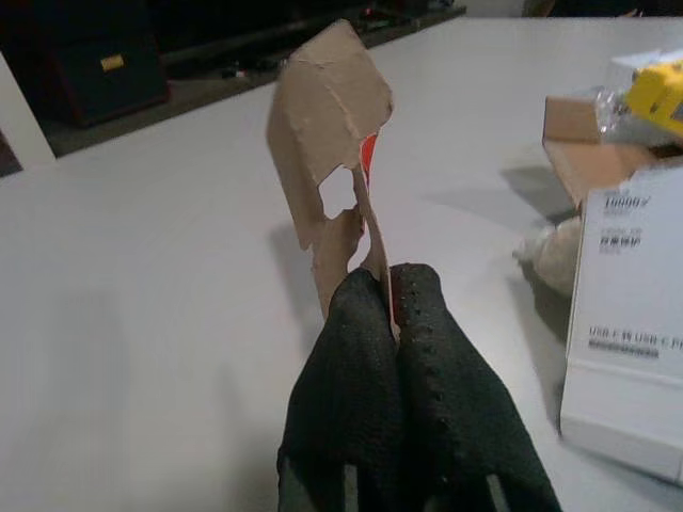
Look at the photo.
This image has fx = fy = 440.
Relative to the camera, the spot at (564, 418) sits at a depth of 161 mm.
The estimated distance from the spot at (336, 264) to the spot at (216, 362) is 112 mm.
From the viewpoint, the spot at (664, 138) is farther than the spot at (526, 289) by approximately 68 mm.
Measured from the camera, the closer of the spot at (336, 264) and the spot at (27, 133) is the spot at (336, 264).
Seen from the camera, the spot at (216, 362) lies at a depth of 214 mm.
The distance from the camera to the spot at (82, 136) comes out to 867 mm.
